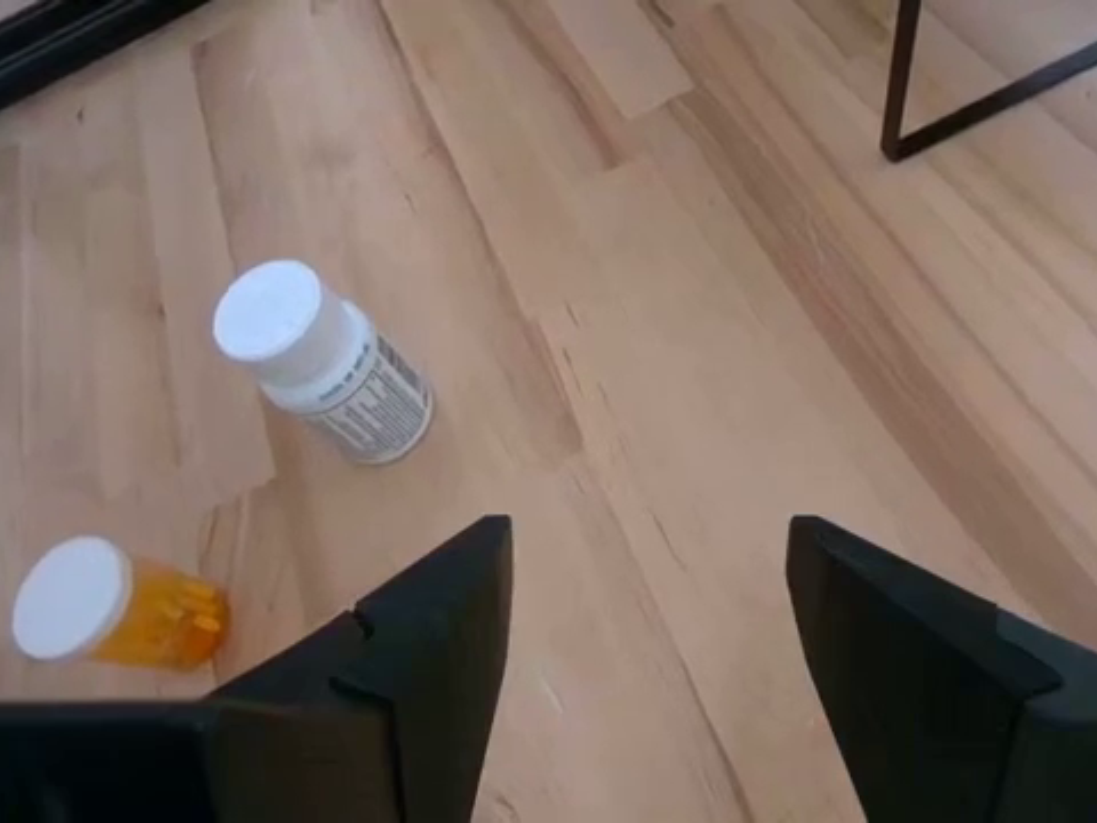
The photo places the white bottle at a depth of 27.6 cm.
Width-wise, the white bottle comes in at 4.7 cm.
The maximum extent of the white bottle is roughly 10.0 cm.
